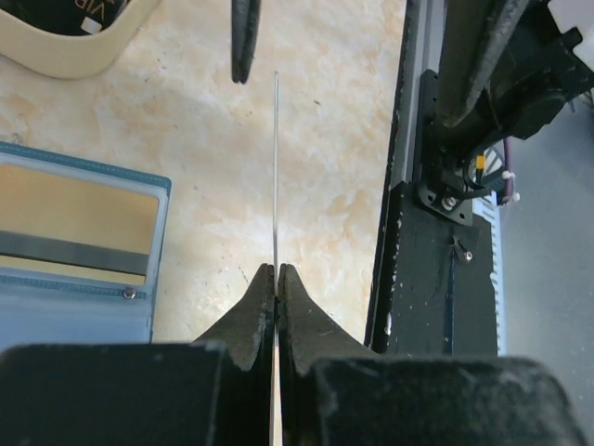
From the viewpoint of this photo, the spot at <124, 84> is 0.28m away.
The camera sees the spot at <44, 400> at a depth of 0.03m.
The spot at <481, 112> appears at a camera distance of 0.37m.
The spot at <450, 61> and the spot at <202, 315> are 0.20m apart.
